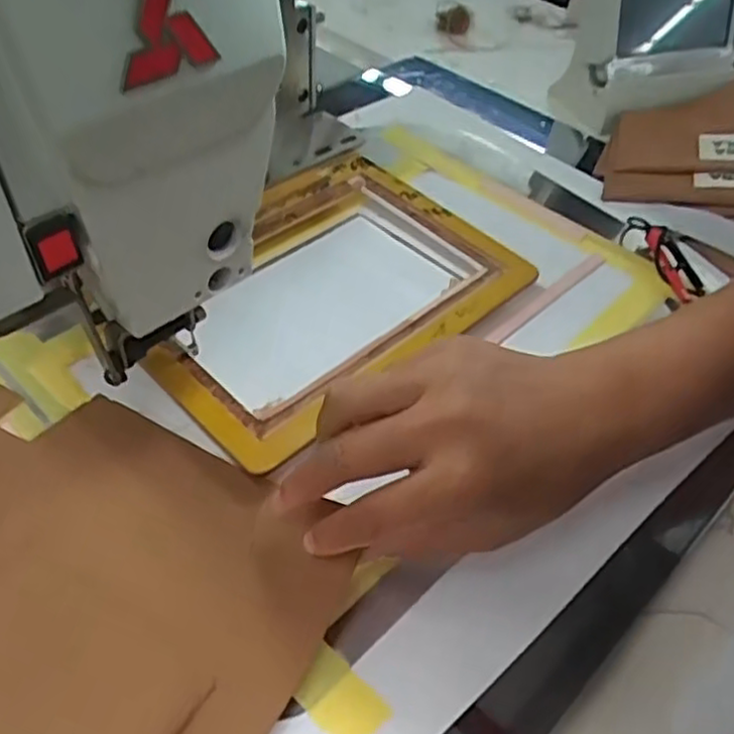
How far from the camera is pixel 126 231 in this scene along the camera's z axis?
0.896 ft

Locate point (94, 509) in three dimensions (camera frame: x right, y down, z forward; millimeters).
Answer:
(-125, 66, 328)

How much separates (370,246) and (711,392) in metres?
0.246

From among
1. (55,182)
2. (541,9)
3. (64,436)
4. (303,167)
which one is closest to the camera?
(55,182)

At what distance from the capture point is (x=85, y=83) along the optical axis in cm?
22.3

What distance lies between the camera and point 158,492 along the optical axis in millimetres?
341

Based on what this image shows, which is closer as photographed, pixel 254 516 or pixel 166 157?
pixel 166 157

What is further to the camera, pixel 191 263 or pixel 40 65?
pixel 191 263

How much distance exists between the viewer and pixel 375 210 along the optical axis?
1.655ft

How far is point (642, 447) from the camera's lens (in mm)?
307

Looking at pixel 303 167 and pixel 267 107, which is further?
pixel 303 167

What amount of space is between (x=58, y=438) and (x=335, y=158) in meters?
0.270

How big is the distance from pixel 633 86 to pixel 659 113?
3.6cm

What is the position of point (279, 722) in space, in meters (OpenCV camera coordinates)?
(-0.034, 0.139, 0.280)

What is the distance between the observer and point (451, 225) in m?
0.478

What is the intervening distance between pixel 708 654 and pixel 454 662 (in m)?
0.121

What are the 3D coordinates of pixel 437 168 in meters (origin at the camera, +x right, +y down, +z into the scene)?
(0.055, -0.155, 0.559)

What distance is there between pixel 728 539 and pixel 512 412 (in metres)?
0.170

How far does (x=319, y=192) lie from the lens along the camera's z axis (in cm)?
48.8

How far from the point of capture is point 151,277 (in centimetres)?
29.6

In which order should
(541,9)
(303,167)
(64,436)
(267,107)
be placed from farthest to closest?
1. (541,9)
2. (303,167)
3. (64,436)
4. (267,107)

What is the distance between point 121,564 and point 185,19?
0.219m

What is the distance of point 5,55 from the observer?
0.209 metres
